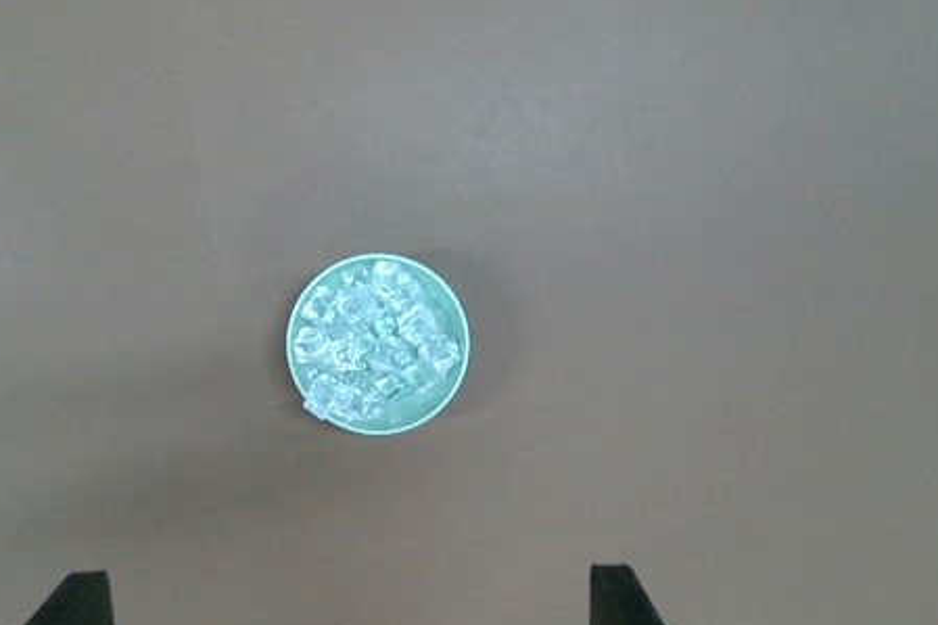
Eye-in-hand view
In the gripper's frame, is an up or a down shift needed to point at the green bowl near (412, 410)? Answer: Down.
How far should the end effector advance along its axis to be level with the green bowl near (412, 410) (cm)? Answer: 43.9 cm.
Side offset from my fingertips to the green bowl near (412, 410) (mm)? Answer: 20 mm right.
